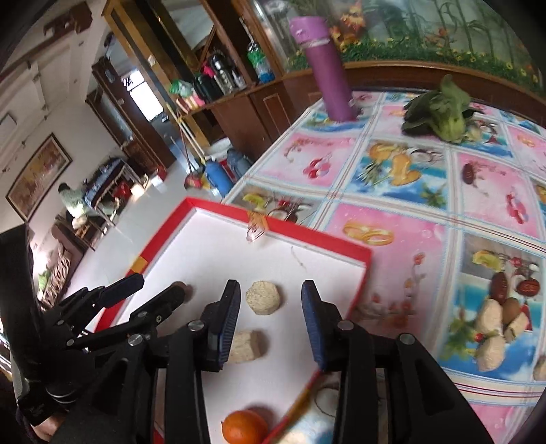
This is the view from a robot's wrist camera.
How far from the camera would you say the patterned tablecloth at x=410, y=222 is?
Approx. 6.9 inches

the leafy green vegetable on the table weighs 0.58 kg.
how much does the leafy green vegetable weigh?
it weighs 0.58 kg.

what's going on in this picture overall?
a black gripper is reaching over a white tray with a red rim, which sits on a table with a colorful fruit-patterned tablecloth in a room.

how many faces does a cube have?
a cube has six faces.

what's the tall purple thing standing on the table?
it looks like a purple tumbler.

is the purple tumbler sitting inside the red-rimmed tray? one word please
no

